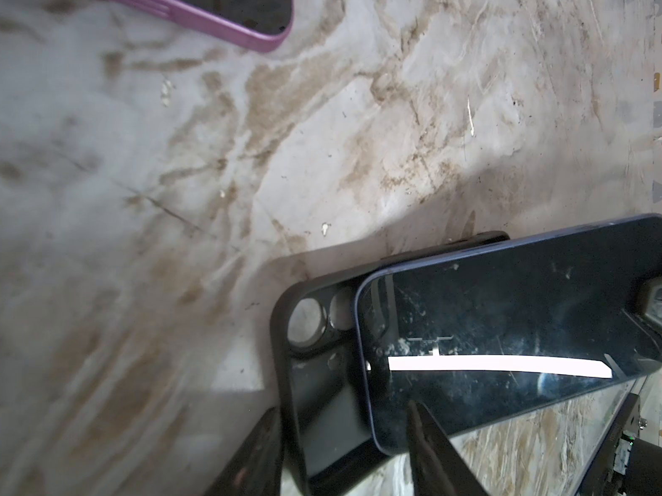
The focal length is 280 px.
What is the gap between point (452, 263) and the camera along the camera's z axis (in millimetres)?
105

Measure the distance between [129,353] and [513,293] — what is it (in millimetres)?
131

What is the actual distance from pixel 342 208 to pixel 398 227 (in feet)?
0.100

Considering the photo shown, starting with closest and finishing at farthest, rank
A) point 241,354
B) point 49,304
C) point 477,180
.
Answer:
point 49,304
point 241,354
point 477,180

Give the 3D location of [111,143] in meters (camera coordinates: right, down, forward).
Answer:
(-0.054, -0.024, 0.074)

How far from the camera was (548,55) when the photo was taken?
0.207 metres

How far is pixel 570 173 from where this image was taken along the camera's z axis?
233 millimetres

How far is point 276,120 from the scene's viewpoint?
0.318 feet

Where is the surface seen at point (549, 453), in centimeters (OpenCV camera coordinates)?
(18.4, 16.1, 22.0)

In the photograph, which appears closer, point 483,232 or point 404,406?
point 404,406

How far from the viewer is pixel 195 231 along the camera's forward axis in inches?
3.31

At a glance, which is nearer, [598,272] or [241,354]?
[241,354]

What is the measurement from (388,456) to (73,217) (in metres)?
0.126

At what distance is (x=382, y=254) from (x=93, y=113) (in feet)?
0.324

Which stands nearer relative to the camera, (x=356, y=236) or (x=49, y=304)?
(x=49, y=304)

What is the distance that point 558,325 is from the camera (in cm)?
11.5

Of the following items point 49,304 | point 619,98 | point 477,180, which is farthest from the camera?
point 619,98

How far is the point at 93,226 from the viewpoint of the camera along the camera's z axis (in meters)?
0.073

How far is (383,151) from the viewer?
12.2 centimetres

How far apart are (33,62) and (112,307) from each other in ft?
0.176

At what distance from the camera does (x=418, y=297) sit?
10.3cm

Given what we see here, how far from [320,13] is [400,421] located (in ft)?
0.471

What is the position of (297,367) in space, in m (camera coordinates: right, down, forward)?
(-0.011, 0.039, 0.096)
